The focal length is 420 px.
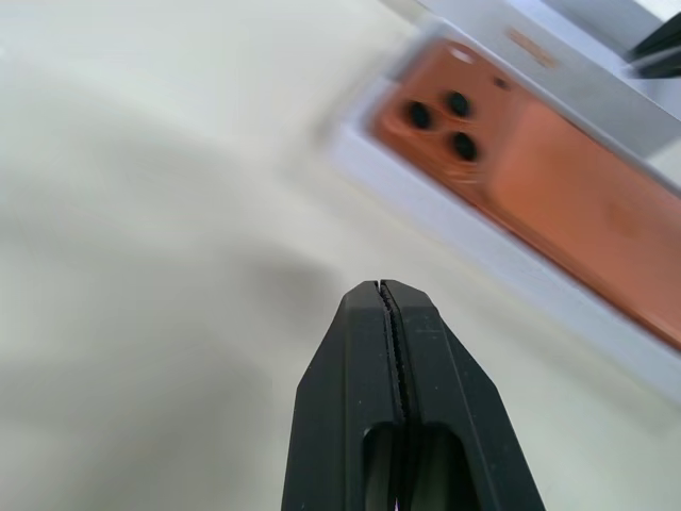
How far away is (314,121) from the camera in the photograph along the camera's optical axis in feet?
0.526

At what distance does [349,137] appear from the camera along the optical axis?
0.148 metres

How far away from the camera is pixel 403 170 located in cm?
14.8

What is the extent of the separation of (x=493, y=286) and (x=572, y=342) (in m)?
0.037

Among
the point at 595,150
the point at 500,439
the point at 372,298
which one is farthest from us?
the point at 595,150

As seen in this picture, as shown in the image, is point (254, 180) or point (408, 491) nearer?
point (408, 491)

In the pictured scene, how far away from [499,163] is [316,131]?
69 millimetres

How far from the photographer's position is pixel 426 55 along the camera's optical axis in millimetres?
167

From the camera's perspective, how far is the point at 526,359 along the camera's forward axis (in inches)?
5.70

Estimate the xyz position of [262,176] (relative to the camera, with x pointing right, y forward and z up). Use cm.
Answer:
(-2.7, 14.3, 2.8)

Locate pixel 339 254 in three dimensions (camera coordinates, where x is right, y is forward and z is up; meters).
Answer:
(0.000, 0.139, 0.001)

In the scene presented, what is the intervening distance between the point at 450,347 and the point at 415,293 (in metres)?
0.017

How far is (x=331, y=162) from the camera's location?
0.155 metres

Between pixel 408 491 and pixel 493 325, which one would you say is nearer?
pixel 408 491

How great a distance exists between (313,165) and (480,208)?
61mm

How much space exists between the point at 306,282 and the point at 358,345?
0.212 feet

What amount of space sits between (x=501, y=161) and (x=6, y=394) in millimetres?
165

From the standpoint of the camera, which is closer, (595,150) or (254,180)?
(254,180)

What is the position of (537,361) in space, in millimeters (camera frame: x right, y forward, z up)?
(69, 146, -37)

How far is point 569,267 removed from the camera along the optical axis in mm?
146

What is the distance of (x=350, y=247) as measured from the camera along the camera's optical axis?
142mm

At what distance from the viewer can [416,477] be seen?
6.2 centimetres

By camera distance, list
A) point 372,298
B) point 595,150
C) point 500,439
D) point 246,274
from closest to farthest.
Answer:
point 500,439 < point 372,298 < point 246,274 < point 595,150
